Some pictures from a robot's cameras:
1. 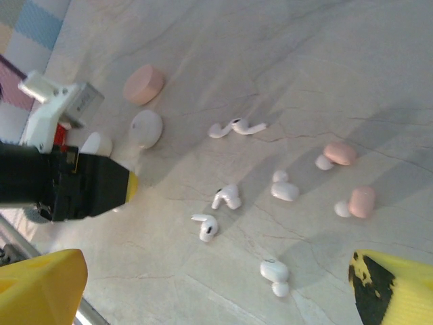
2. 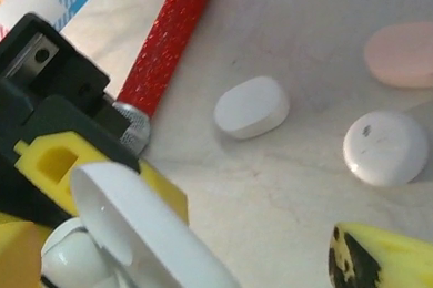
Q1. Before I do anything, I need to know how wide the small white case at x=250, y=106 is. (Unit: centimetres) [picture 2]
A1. around 6.0cm

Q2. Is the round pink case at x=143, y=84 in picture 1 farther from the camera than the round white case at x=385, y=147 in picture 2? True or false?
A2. true

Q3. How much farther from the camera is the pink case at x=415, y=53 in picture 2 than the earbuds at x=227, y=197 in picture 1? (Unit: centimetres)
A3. 4.0cm

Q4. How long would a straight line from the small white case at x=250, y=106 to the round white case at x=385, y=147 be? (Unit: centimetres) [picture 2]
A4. around 10.5cm

